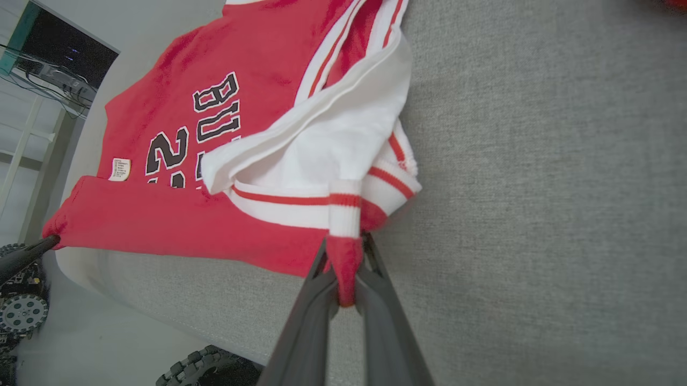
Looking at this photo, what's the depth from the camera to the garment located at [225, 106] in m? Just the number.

0.210

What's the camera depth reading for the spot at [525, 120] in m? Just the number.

0.112

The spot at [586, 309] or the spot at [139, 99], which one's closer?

spot at [586, 309]

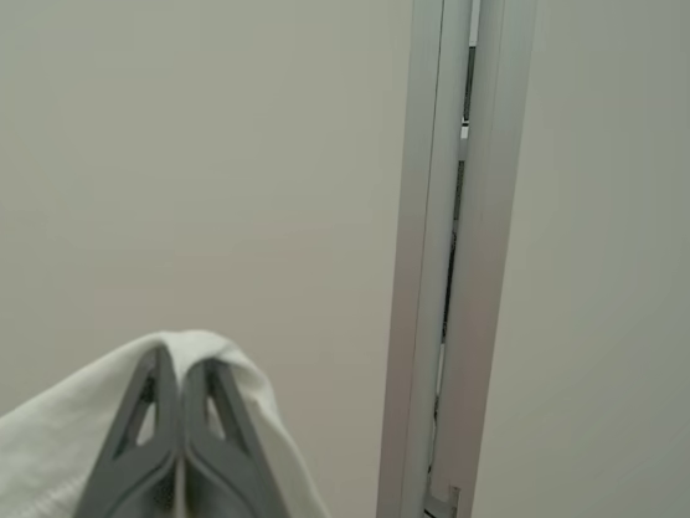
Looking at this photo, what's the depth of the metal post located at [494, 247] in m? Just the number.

0.452

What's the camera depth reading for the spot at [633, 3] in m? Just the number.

0.402

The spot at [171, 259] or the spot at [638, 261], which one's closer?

spot at [638, 261]

